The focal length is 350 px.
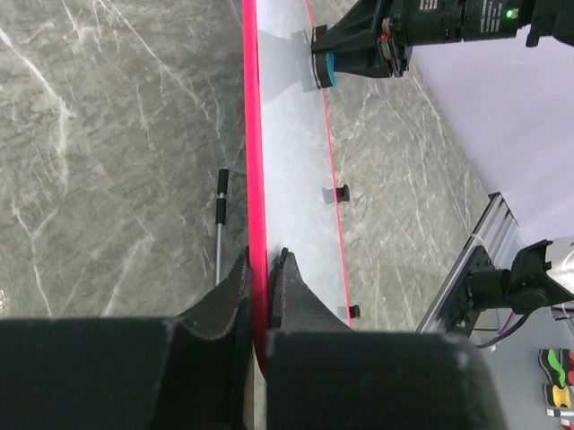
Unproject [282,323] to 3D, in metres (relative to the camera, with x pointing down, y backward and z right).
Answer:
(0.023, -0.076, -0.001)

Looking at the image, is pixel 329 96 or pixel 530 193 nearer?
pixel 329 96

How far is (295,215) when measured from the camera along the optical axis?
0.19 meters

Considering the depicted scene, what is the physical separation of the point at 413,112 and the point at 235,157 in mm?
407

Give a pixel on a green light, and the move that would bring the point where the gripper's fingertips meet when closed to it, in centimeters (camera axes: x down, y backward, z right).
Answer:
(511, 13), offset (-20.5, -17.1, 21.4)

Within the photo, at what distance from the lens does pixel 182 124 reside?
0.36m

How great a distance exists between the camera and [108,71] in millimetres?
332

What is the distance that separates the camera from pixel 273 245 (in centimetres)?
13.8

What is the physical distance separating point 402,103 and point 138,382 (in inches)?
26.55

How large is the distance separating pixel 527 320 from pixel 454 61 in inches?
21.42

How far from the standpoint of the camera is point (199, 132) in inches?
14.71

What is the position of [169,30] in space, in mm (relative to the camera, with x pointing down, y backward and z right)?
(-205, -382, -127)

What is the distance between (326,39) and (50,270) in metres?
0.35

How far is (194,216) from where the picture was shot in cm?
34.7

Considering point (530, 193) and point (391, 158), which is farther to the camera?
point (530, 193)

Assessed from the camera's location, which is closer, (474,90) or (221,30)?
(221,30)

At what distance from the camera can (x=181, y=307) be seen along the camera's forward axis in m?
0.32

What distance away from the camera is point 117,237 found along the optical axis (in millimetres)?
301
